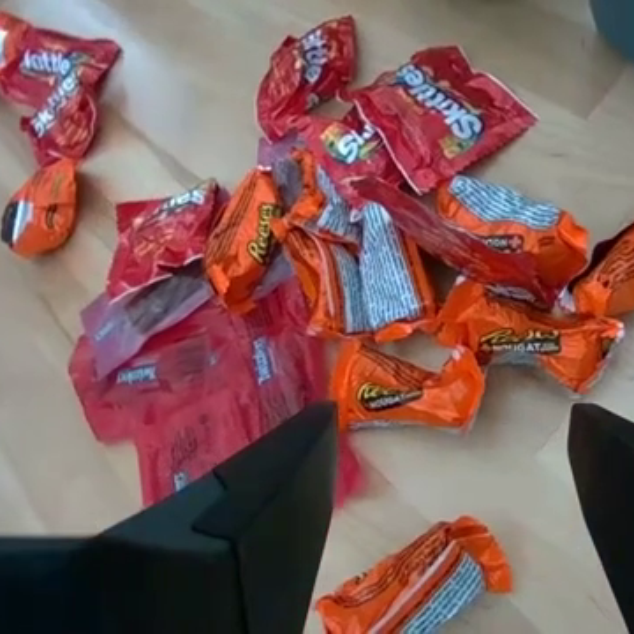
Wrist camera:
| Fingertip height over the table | 13 cm |
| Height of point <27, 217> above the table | 2 cm |
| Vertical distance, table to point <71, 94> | 2 cm |
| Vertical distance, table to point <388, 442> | 0 cm |
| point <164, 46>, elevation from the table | 0 cm |
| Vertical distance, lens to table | 23 cm |
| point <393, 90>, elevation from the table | 2 cm |
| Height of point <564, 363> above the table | 2 cm |
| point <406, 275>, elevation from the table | 2 cm |
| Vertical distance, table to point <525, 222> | 2 cm |
